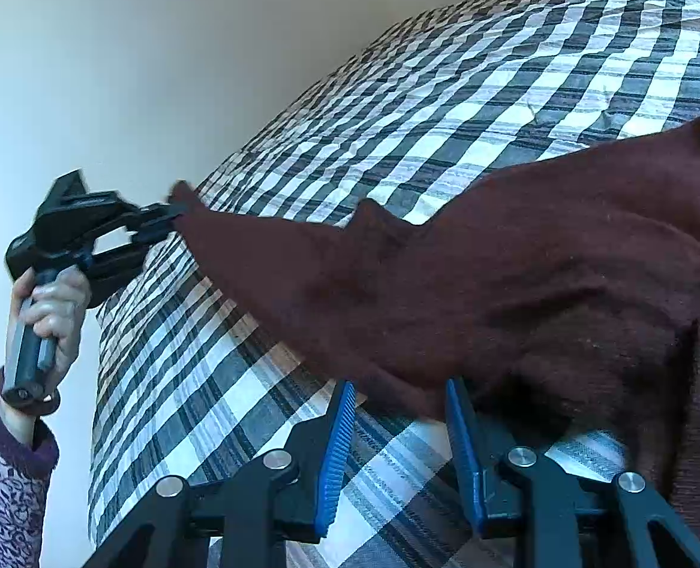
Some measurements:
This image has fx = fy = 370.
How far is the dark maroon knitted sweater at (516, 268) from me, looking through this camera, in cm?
12.1 cm.
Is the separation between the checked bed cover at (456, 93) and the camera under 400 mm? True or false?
True.
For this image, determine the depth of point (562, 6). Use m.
0.287 m.
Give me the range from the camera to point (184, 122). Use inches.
27.4 in.
